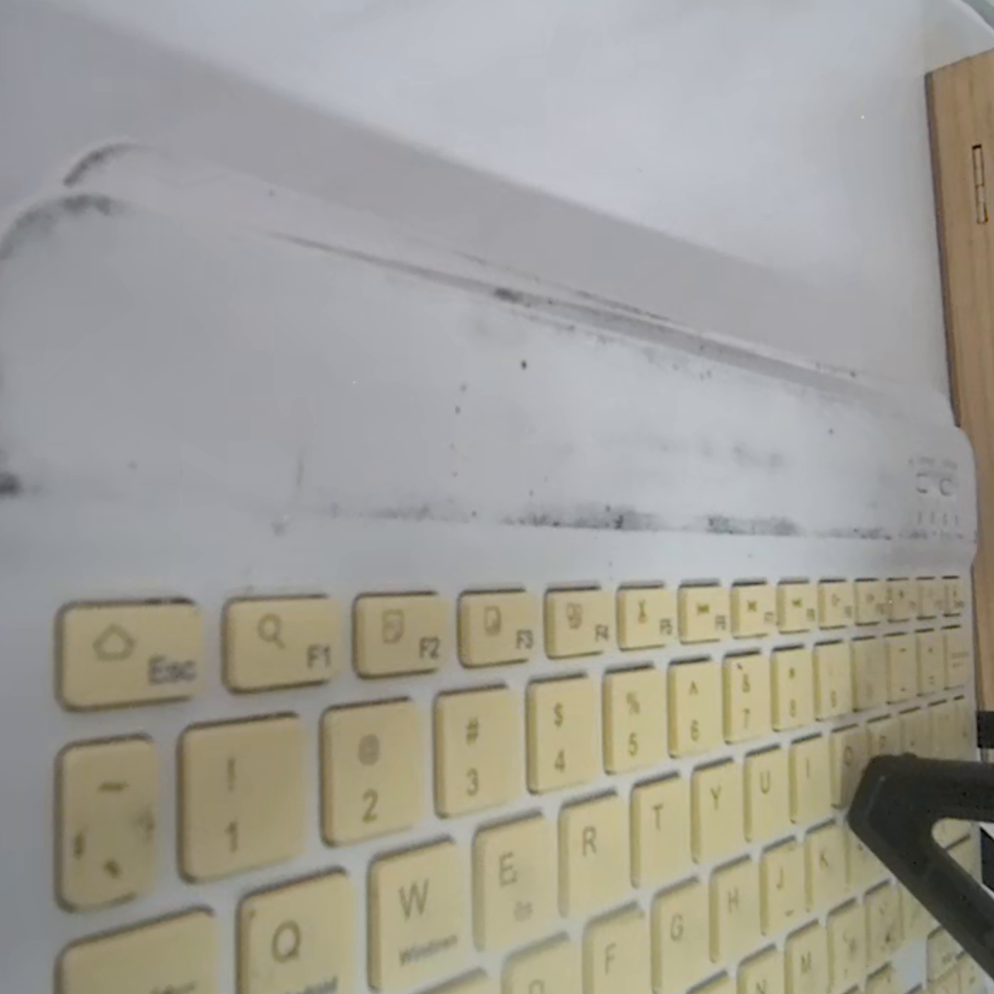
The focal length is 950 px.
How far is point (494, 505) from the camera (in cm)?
12.1
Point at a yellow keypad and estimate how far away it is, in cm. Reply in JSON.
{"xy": [278, 640], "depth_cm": 10.0}
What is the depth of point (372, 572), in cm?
10.8
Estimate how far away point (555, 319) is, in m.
0.13
